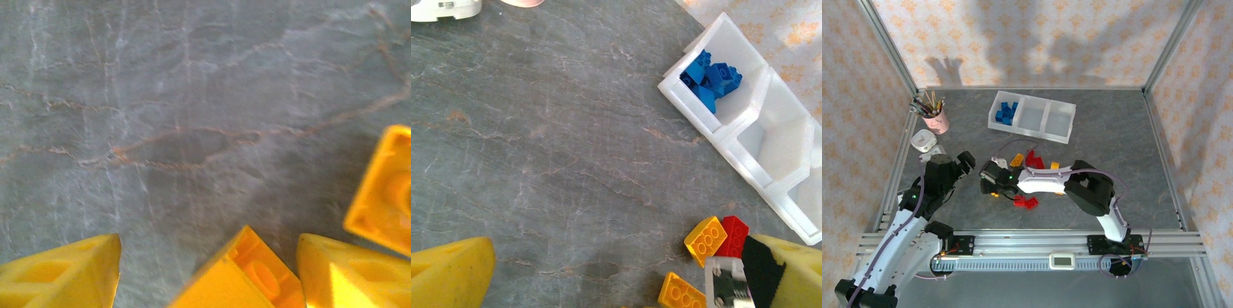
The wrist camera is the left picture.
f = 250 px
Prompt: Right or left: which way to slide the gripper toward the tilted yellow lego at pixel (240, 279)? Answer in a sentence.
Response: Relative to my fingers, the tilted yellow lego at pixel (240, 279) is on my right.

